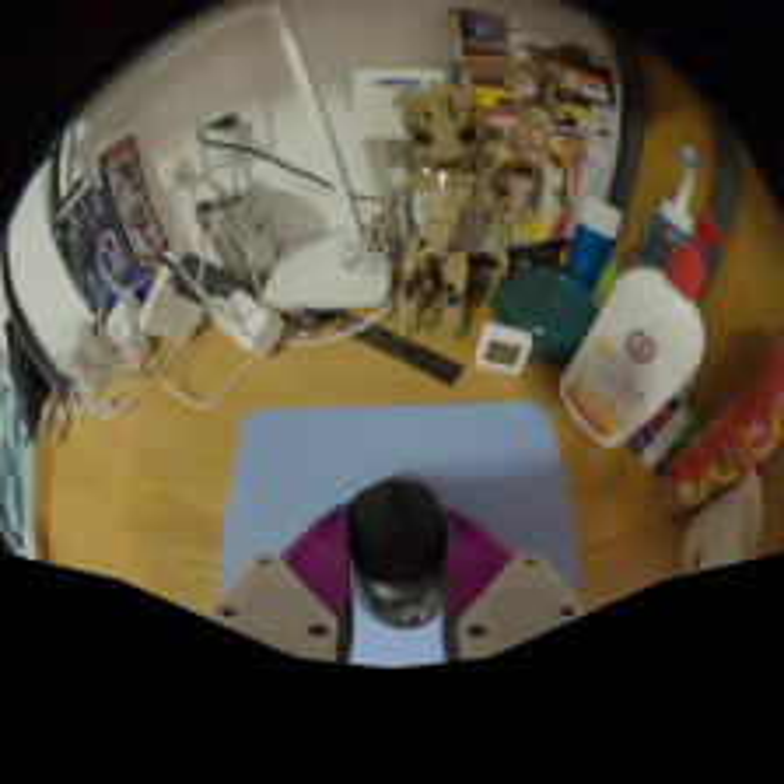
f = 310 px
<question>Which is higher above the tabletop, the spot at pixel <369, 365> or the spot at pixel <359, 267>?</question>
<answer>the spot at pixel <359, 267></answer>
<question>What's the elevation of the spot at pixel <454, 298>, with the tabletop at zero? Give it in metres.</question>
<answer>around 0.042 m</answer>
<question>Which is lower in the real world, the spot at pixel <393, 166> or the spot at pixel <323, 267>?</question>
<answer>the spot at pixel <323, 267></answer>
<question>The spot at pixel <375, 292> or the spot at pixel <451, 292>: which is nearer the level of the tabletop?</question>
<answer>the spot at pixel <375, 292></answer>
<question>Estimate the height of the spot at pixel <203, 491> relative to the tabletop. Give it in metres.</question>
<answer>around 0.000 m</answer>
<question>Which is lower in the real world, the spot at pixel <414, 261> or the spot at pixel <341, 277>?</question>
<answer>the spot at pixel <341, 277></answer>
